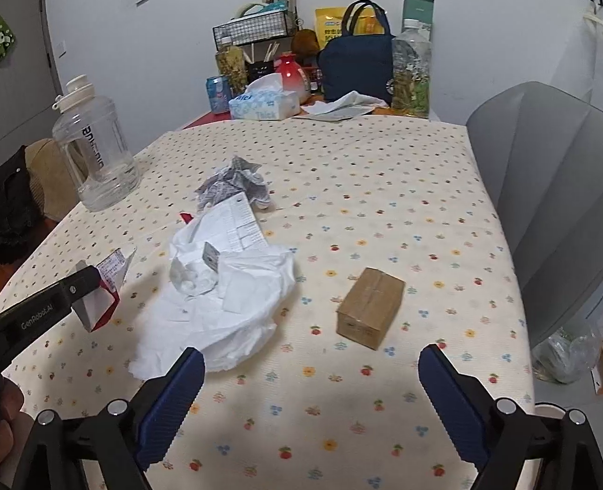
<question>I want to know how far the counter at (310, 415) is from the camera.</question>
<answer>0.150 m</answer>
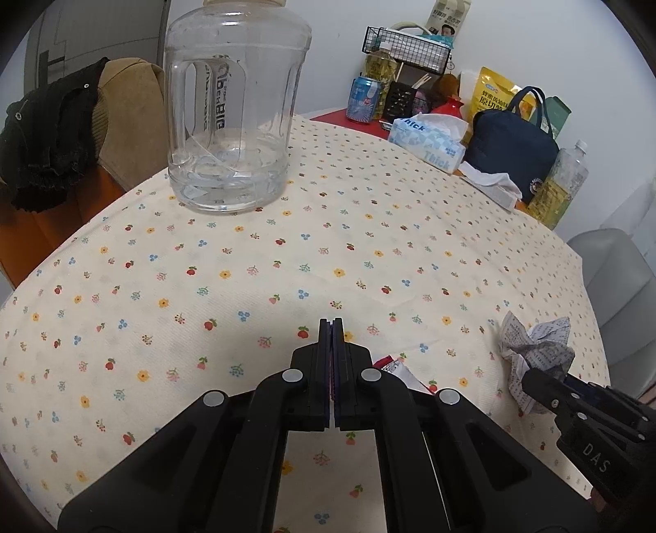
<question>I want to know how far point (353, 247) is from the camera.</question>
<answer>0.207 m</answer>
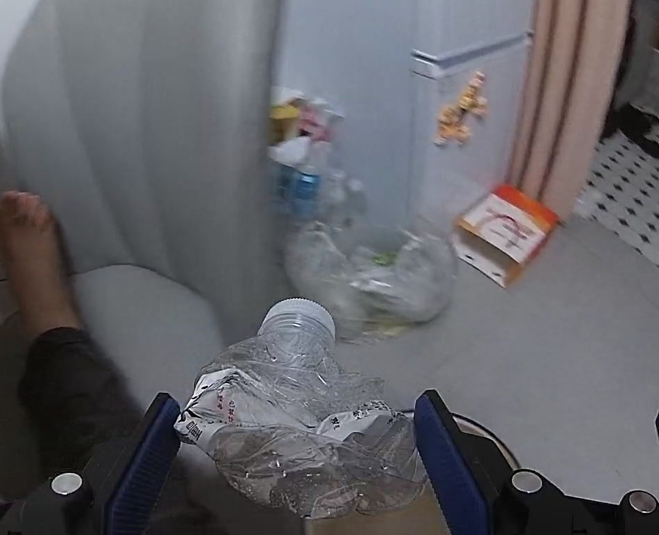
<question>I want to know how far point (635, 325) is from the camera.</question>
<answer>0.983 m</answer>
